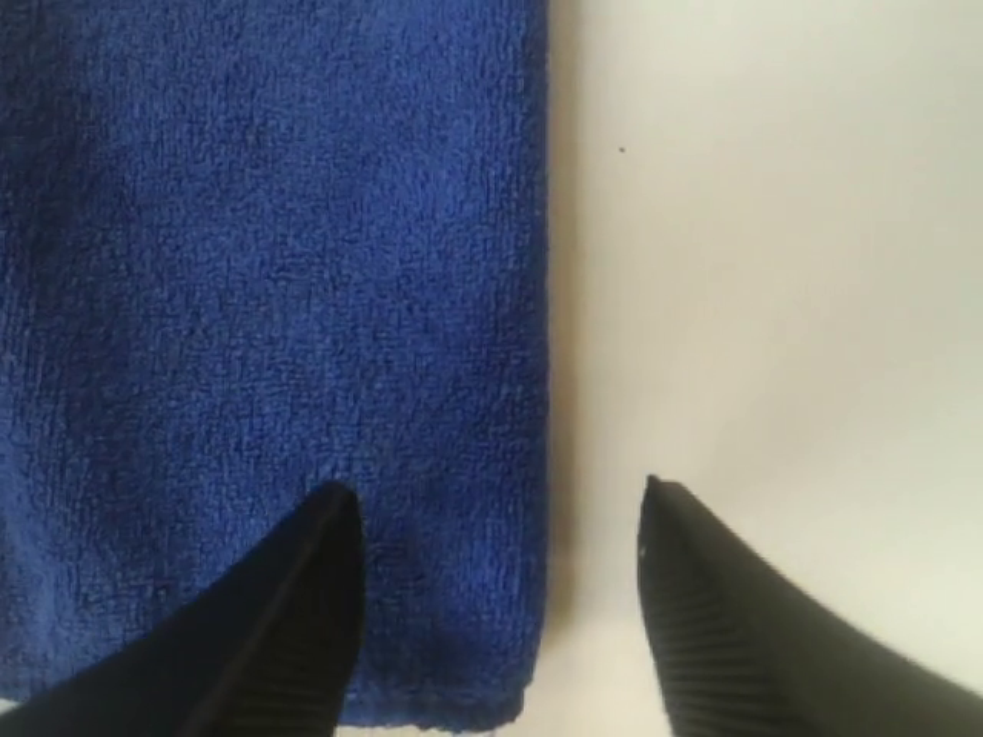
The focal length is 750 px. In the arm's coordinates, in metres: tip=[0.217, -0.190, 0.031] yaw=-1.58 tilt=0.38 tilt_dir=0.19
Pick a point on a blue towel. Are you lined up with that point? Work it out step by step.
Blue towel: pixel (274, 206)
Where the gripper would land: (502, 523)
Offset right in the picture ≈ -0.040 m
Offset up in the picture ≈ 0.055 m
Picture right, in the arm's axes = (cos(yaw), sin(yaw)) = (cos(-1.58), sin(-1.58)) = (-0.009, -1.000)
Picture up, in the arm's axes = (-sin(yaw), cos(yaw)) = (1.000, -0.009)
Move = offset right × picture right + offset up × picture up = -0.040 × (-0.009, -1.000) + 0.055 × (1.000, -0.009) = (0.055, 0.040) m
Goal = tip + move = (0.217, -0.190) + (0.055, 0.040) = (0.272, -0.150) m
Length of the move = √(0.055² + 0.040²) = 0.068 m
Lined up (within 0.02 m)? 0.068 ≥ 0.02, so no
